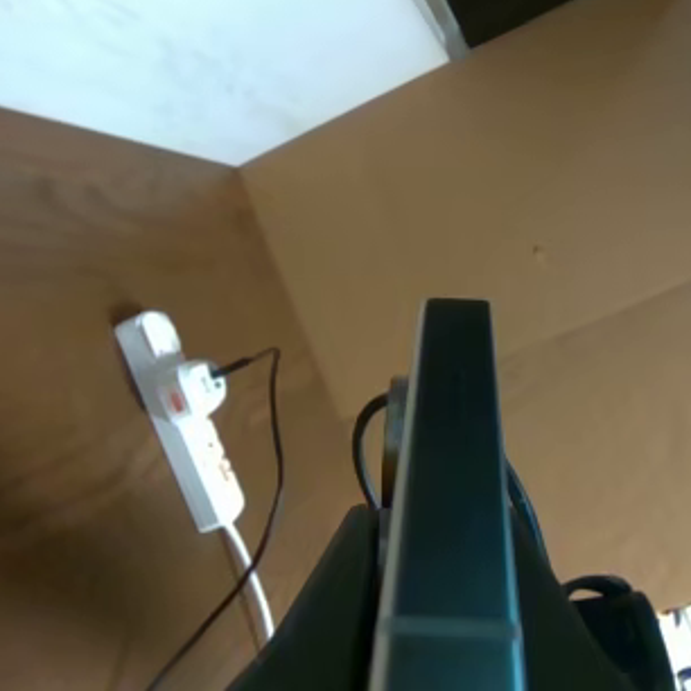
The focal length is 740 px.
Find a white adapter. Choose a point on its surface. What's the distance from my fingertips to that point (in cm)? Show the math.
Where the fingertips would meet: at (427, 544), depth ≈ 9.5 cm
White adapter: at (181, 387), depth ≈ 63.7 cm
Ahead = object depth − fingertip depth = 63.7 − 9.5 = 54.2 cm
Right of the fingertips ≈ -21.9 cm
Down from the fingertips ≈ 5.5 cm
Total distance = √(ahead² + right² + down²) = √(54.2² + (-21.9)² + 5.5²) = 58.7 cm
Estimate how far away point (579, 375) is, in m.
0.998
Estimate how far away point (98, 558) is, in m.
0.534
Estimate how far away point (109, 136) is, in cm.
79.4
